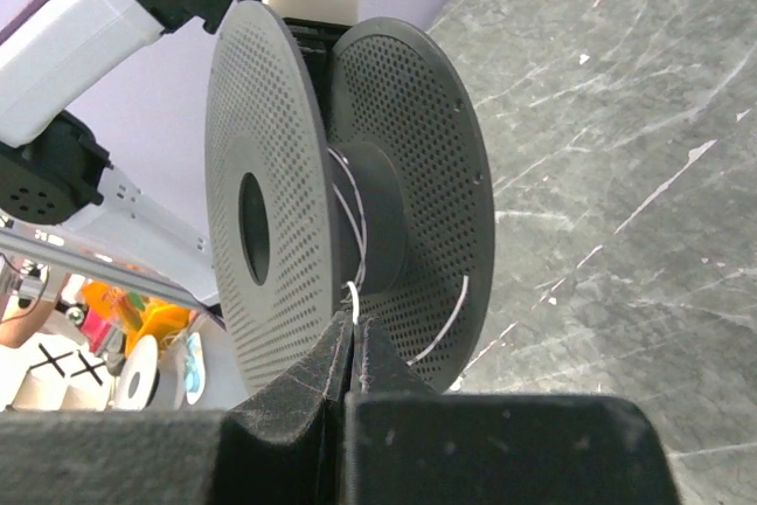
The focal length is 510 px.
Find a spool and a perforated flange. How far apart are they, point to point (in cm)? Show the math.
Spool: pixel (394, 158), depth ≈ 23.7 cm
Perforated flange: pixel (401, 109), depth ≈ 22.7 cm
Offset in the image plane ≈ 2.0 cm
Depth offset = 23.7 - 22.7 = 1.0 cm
Distance = sqrt(offset in the image plane^2 + depth offset^2) = sqrt(2.0^2 + 1.0^2) = 2.2 cm
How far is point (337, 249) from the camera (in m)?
0.16
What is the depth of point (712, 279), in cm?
35.6
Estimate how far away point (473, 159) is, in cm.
18.8
